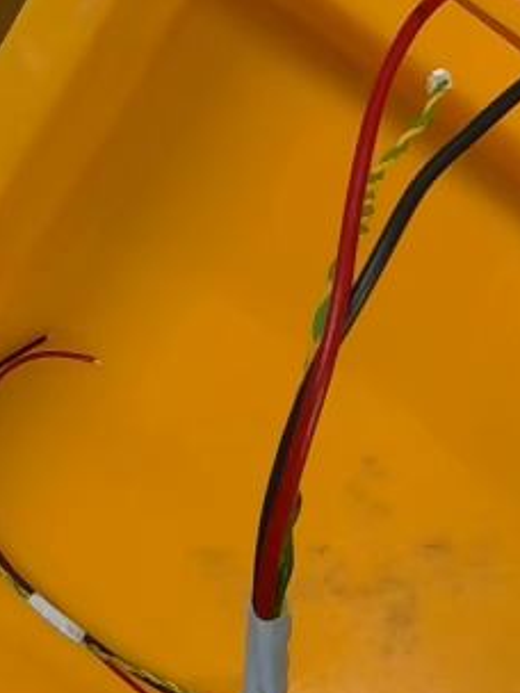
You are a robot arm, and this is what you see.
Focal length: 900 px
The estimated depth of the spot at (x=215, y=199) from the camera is 10.6 in.
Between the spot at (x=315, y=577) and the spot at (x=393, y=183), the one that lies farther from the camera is the spot at (x=315, y=577).
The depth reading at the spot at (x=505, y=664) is 12.3 in.
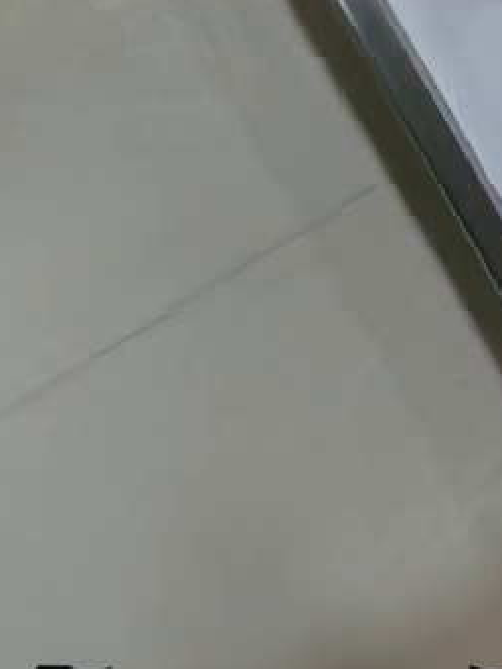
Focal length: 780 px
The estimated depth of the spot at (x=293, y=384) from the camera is 10.5 in.
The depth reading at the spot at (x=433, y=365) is 10.6 in.
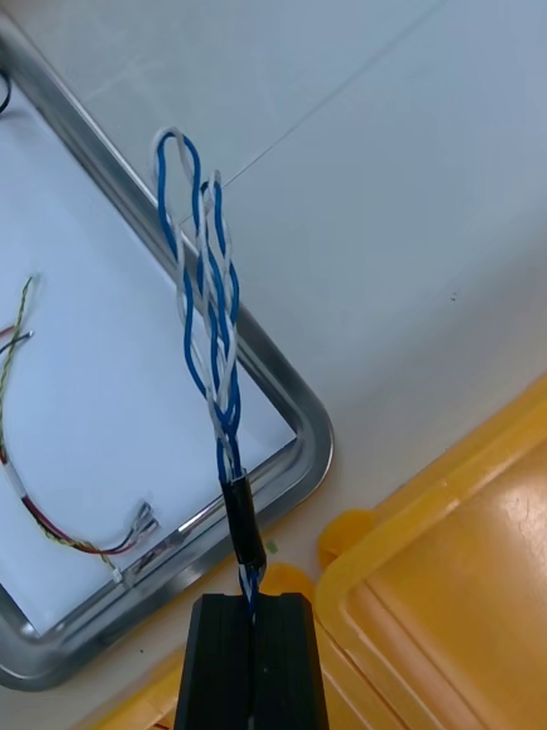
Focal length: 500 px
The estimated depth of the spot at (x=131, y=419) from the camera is 12.0 in.
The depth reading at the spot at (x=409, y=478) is 12.2 in.
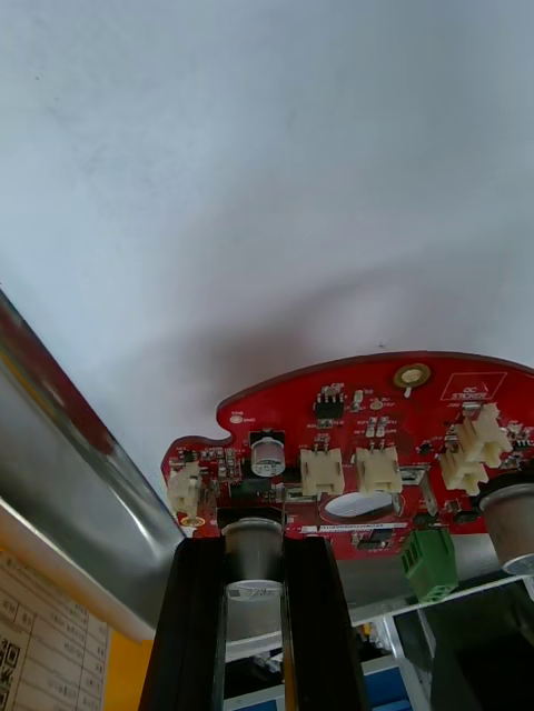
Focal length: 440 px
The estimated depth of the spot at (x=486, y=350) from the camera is 5.1 in.
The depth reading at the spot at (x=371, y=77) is 3.3 in.
